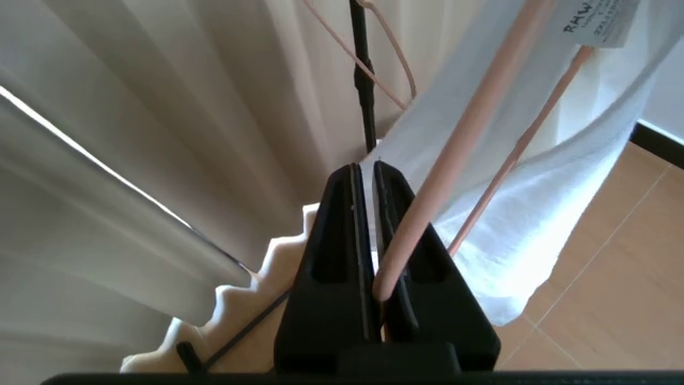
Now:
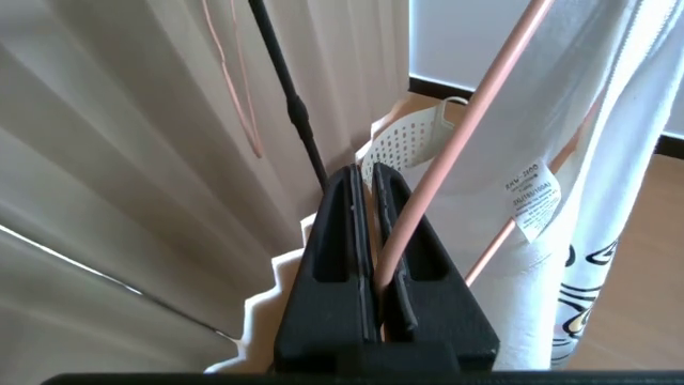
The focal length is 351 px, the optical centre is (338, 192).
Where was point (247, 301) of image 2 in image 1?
[272, 241]
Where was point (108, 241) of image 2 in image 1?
[154, 162]
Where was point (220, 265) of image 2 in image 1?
[254, 204]
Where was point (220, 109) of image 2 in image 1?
[287, 52]
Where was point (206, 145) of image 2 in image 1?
[265, 87]
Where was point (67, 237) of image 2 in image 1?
[118, 151]
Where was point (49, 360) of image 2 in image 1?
[89, 255]
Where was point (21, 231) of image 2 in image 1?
[78, 138]
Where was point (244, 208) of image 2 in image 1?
[288, 155]
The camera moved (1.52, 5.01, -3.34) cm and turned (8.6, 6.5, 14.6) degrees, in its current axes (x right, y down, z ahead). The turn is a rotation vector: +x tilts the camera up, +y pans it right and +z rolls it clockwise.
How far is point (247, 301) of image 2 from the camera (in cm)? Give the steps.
In image 1: (272, 241)
Lens distortion: small
Without the rotation = (272, 241) rotated by (-8.6, -6.5, -14.6) degrees = (249, 319)
Parallax in y = 319 - 301 = 18 px
Pixels from centre = 319 - 192 = 127 px
Depth = (focal length * move down - pixels from centre * move ahead) / parallax = (351 * 5.01 - 127 * (-3.34)) / 18 = (1758.51 - (-424.18)) / 18 = 2182.69 / 18 = 121.3 cm
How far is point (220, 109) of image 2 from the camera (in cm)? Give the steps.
In image 1: (287, 52)
Lens distortion: small
Without the rotation = (287, 52) rotated by (-8.6, -6.5, -14.6) degrees = (222, 128)
Parallax in y = 128 - 109 = 19 px
Pixels from centre = 128 - 192 = -64 px
Depth = (focal length * move down - pixels from centre * move ahead) / parallax = (351 * 5.01 - (-64) * (-3.34)) / 19 = (1758.51 - 213.76) / 19 = 1544.75 / 19 = 81.3 cm
